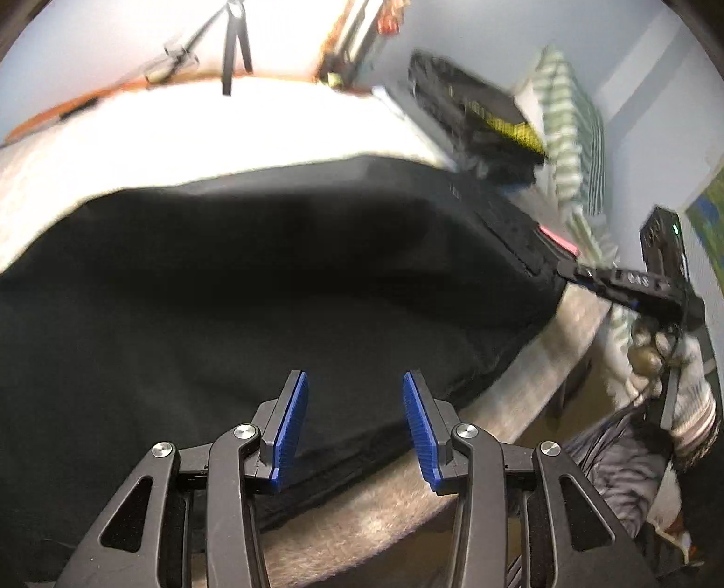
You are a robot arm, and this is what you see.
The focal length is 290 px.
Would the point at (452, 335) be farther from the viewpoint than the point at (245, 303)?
yes

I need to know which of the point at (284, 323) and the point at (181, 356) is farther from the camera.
point at (284, 323)

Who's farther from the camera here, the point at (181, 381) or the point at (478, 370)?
point at (478, 370)

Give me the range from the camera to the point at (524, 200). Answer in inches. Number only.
19.7

